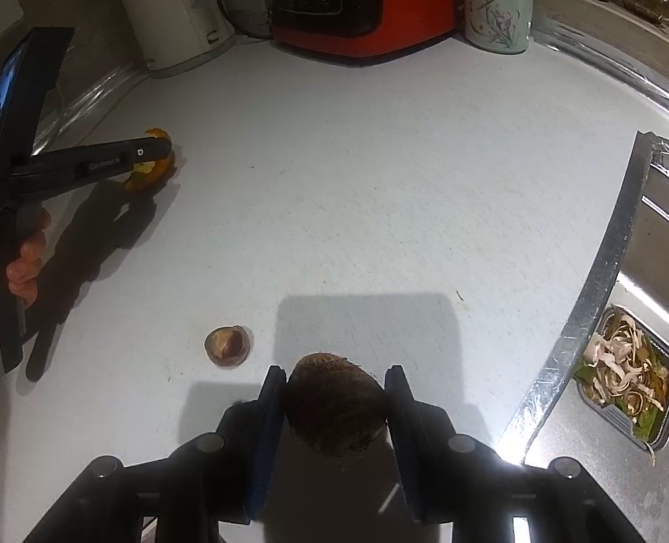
With the brown husk seen at (335, 404) set to zero depth, point (396, 534) sits at 2.3 centimetres.
With point (312, 329) set to zero depth, point (593, 37) sits at 9.9 centimetres.
With point (410, 452) set to zero depth, point (169, 6) sits at 27.0 centimetres.
